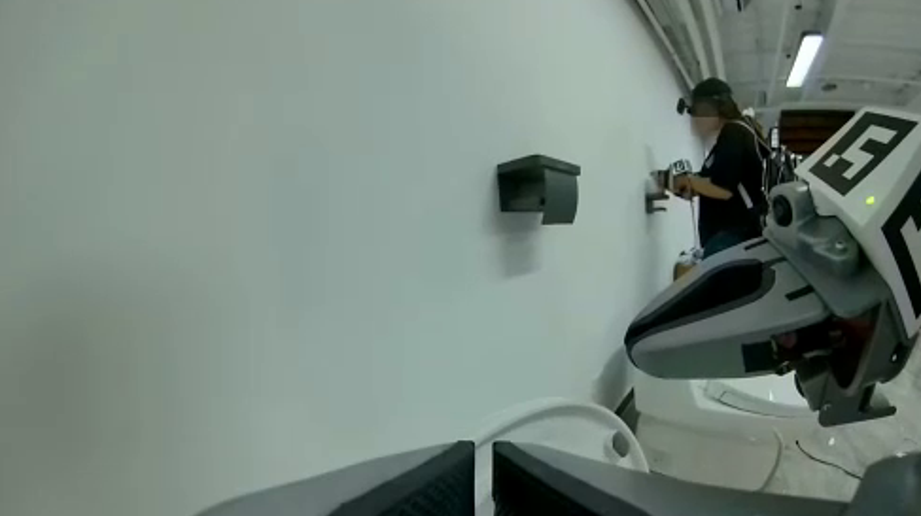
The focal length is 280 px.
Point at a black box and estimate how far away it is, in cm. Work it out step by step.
Pixel: (539, 186)
Edge pixels: (538, 155), (538, 212)
Apparent size = 212 − 155 = 57 px
True size ≈ 10.8 cm
Depth = focal length × true size / apparent size = 280 × 10.8 / 57 = 53.1 cm
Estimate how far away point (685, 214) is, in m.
2.16
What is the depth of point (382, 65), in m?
0.37
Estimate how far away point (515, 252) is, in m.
0.63
